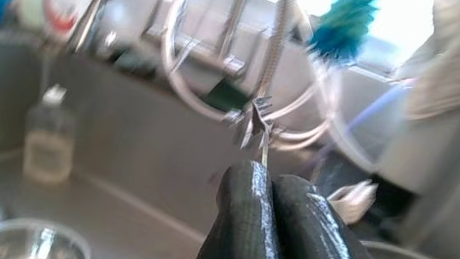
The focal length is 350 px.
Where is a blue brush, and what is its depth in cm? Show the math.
Pixel: (338, 38)
Opposite edges: (333, 2), (370, 22)
Size in pixels = sqrt((370 - 333)^2 + (22 - 2)^2) = 42 px
Actual size ≈ 4.6 cm
Depth = focal length * actual size / size in pixels = 350 * 4.6 / 42 = 38.3 cm
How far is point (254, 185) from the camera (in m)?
0.078
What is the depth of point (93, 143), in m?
0.644
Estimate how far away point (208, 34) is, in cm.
57.9
